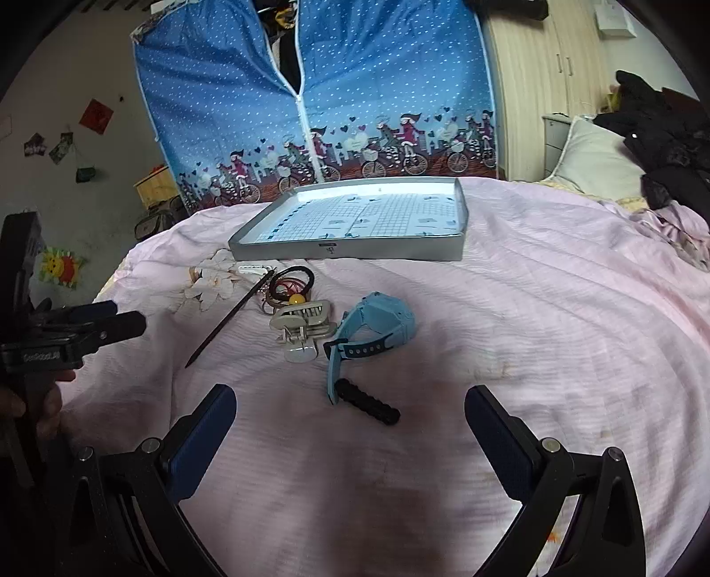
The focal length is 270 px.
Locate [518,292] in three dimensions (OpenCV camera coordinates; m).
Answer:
(0.167, -0.017, 0.235)

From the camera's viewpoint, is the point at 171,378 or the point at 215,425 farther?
the point at 171,378

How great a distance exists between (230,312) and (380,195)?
0.359 m

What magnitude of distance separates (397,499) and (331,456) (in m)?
0.054

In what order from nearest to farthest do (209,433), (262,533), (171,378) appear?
(209,433)
(262,533)
(171,378)

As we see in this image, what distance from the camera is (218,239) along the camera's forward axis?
49.2 cm

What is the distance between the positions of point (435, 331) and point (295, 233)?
303 mm

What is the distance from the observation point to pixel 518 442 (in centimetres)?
6.4

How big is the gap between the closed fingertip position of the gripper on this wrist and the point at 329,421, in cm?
7.2

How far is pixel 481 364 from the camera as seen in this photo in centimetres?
19.2

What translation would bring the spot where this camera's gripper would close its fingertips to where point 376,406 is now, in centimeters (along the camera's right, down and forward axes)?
(1.8, 3.2, 5.6)

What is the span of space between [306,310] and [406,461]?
0.163 metres

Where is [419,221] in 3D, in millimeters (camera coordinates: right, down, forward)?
(103, -132, 386)

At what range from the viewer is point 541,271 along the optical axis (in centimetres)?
24.6

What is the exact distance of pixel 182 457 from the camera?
60 millimetres

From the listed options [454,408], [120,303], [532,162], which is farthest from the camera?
[532,162]

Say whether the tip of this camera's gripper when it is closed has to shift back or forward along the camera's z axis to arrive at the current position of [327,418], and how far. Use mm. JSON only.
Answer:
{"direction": "forward", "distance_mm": 57}

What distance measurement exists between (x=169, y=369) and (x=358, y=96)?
3.445 ft

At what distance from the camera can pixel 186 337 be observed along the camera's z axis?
0.963 feet

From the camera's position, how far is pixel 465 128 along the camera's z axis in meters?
0.842

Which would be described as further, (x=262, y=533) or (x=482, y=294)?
(x=482, y=294)

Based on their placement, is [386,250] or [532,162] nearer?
[386,250]

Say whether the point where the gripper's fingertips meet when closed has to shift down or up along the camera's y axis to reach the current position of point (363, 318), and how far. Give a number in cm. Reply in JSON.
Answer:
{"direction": "up", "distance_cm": 2.8}

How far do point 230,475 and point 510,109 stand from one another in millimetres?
1393

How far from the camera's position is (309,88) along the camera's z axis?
0.791 meters

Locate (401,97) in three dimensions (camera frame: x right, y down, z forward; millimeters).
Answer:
(191, -788, 778)

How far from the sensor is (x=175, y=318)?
1.067 ft
